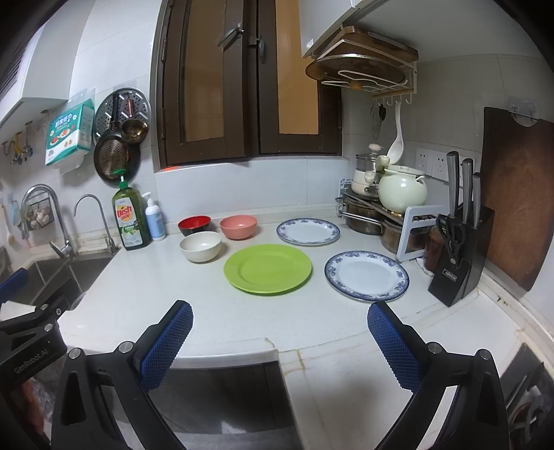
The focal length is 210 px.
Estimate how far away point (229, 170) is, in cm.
70.3
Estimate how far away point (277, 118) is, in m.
0.71
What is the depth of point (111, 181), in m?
0.60
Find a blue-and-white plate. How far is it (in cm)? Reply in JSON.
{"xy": [364, 275], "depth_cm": 48.2}
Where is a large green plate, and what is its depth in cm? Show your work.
Location: (268, 268)
Edge pixels: (223, 269), (311, 269)
Size in the image = 311 - 223 = 88 px
Real size ~ 20.8 cm
Depth = focal length * real size / size in the image = 210 * 20.8 / 88 = 49.6 cm
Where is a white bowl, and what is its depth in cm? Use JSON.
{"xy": [195, 244], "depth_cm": 60.0}
